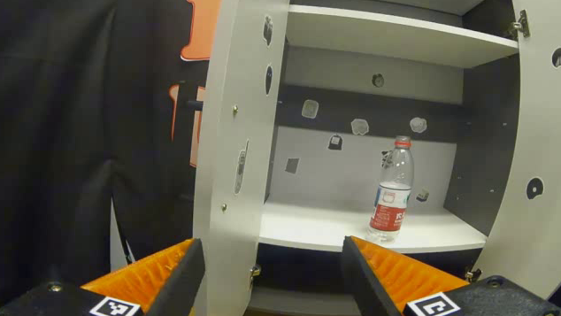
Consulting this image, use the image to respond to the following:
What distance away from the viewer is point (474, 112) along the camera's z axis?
594 millimetres

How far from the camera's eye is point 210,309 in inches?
9.90

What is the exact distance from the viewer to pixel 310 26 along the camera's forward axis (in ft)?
1.662

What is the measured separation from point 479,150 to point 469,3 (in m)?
0.413

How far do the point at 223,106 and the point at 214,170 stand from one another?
0.056 m

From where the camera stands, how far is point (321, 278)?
2.182 feet

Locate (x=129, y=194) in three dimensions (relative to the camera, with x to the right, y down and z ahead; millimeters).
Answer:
(-527, 169, 903)

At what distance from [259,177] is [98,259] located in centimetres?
79.2

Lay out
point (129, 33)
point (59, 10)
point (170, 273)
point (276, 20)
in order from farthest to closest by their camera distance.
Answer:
1. point (129, 33)
2. point (59, 10)
3. point (276, 20)
4. point (170, 273)

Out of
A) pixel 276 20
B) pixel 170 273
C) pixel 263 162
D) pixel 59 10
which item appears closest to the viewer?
pixel 170 273

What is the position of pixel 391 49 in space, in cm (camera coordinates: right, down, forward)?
(26.8, -28.0, 58.5)

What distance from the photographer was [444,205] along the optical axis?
0.717 meters

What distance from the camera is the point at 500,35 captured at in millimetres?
424

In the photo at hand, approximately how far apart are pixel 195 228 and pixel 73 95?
781 millimetres

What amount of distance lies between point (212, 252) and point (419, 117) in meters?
0.659

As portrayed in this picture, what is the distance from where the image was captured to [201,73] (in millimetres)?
866

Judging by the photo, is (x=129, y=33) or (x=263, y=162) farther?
(x=129, y=33)

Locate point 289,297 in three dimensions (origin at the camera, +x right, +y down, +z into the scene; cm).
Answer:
(2.3, 37.1, 58.3)

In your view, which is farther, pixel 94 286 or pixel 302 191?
pixel 302 191

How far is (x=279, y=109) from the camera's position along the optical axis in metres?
0.733

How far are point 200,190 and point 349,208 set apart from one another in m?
0.560

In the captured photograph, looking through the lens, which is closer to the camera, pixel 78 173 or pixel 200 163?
pixel 200 163

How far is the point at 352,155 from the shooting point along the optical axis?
2.414ft
